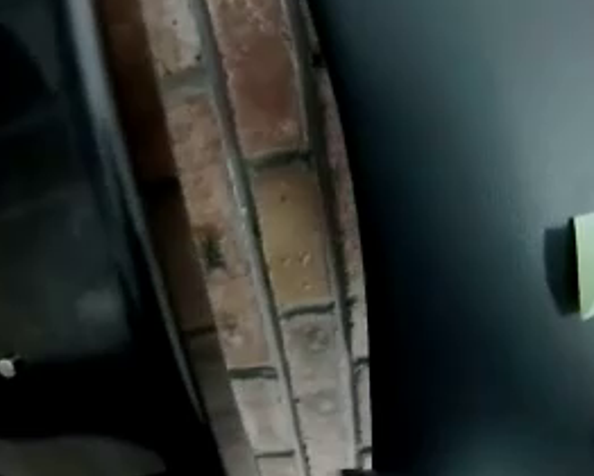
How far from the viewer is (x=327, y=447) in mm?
312

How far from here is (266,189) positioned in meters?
0.24

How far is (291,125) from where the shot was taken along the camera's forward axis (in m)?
0.23

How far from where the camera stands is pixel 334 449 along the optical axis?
1.027 feet

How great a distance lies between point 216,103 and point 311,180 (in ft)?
0.27

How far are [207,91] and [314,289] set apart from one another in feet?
0.53

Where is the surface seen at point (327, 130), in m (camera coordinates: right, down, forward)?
(0.021, -0.072, 0.232)

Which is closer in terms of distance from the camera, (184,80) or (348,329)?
(184,80)

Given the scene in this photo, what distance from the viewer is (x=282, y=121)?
23.0cm

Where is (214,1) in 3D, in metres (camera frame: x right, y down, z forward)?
(-0.050, -0.158, 0.207)

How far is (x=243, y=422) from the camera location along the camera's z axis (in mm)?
303

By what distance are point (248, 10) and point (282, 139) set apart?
0.290 feet

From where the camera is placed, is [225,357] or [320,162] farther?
[225,357]

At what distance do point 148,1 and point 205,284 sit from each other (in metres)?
0.21

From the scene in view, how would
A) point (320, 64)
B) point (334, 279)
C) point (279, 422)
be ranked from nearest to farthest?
point (320, 64)
point (334, 279)
point (279, 422)

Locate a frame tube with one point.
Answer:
(107, 187)

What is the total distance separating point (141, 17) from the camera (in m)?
0.21

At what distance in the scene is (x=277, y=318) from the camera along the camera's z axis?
0.886ft
